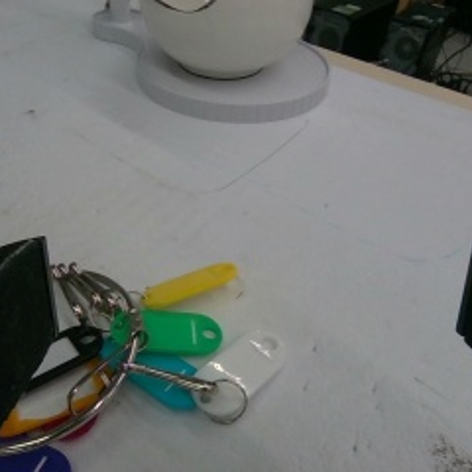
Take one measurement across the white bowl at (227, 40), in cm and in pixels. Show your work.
True size ≈ 10.5 cm
Edges: (156, 39), (295, 39)
Size in the image = 295 − 156 = 139 px
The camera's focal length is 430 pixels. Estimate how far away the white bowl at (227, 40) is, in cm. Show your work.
Distance from the camera = focal length × true size / size in the image = 430 × 10.5 / 139 = 32.5 cm
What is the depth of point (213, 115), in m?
0.32
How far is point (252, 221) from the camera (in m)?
0.24
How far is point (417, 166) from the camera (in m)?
0.29
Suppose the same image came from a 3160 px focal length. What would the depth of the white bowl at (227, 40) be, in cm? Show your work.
Distance from the camera = focal length × true size / size in the image = 3160 × 10.5 / 139 = 238.7 cm
